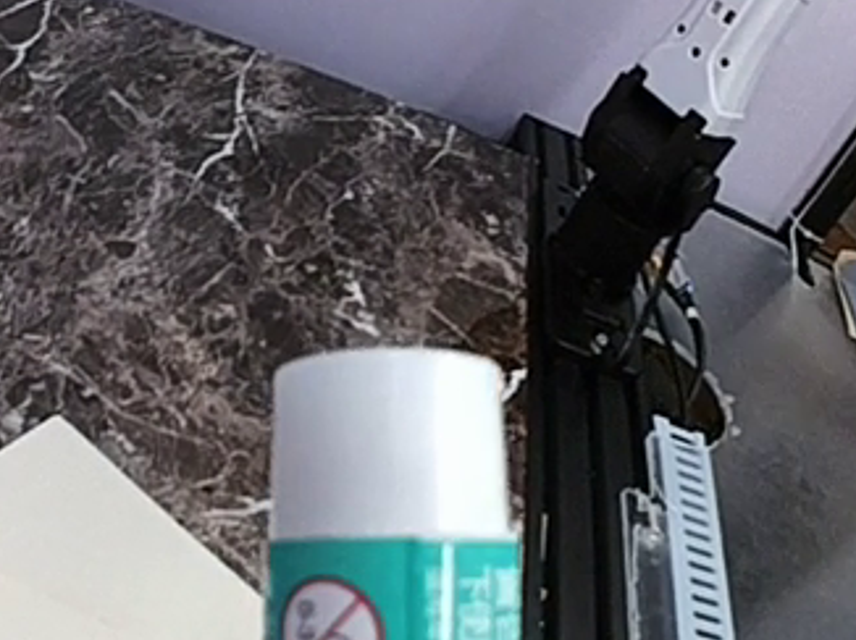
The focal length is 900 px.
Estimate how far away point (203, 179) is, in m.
0.538
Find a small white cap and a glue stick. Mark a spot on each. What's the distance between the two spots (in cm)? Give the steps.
Small white cap: at (387, 436), depth ≈ 7.3 cm
Glue stick: at (392, 554), depth ≈ 7.0 cm
Difference across the image ≈ 0.9 cm
Depth difference = 7.3 - 7.0 = 0.3 cm
Total distance = sqrt(difference across the image^2 + depth difference^2) = sqrt(0.9^2 + 0.3^2) = 0.9 cm
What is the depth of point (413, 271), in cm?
55.1
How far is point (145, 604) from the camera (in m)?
0.334
